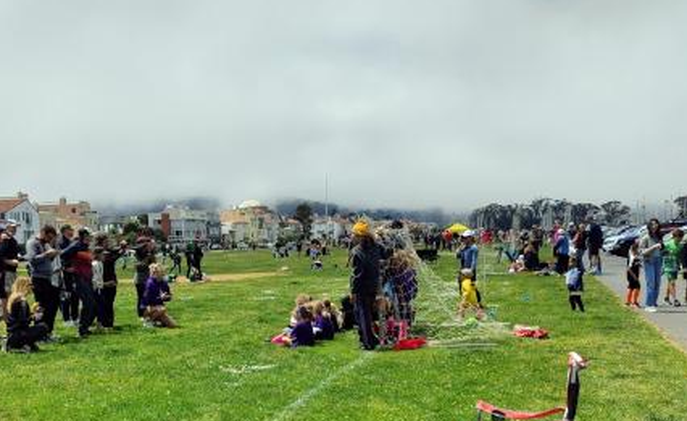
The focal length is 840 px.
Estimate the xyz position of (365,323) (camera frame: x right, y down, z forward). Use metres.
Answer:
(0.37, 1.89, 14.13)

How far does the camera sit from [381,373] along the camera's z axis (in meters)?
11.6

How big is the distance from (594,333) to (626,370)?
13.0 ft

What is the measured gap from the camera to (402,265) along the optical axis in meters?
15.6

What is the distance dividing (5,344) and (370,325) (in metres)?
6.33

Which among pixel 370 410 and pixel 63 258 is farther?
pixel 63 258

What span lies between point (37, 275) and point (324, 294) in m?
11.6

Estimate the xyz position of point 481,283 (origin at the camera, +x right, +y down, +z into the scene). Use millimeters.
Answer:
(4940, 2602, 29977)

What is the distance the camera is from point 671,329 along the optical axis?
51.0 feet

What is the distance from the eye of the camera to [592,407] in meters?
9.03

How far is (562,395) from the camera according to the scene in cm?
974

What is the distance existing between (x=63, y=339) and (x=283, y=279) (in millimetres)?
19583

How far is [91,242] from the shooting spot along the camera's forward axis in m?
18.7

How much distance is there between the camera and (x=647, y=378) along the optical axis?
34.7 feet

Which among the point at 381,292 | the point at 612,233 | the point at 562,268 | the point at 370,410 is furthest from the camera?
the point at 612,233

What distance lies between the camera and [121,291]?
32.1 metres

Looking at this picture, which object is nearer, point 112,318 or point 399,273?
point 399,273

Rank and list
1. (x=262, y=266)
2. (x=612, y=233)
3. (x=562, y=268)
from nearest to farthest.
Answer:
(x=562, y=268), (x=262, y=266), (x=612, y=233)

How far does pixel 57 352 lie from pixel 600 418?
9769mm

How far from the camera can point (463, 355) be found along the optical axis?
12823mm

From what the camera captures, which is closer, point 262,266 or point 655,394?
point 655,394

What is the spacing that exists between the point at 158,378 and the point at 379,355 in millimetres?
3500

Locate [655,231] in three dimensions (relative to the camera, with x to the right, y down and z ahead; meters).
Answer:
(7.41, 0.51, 19.62)
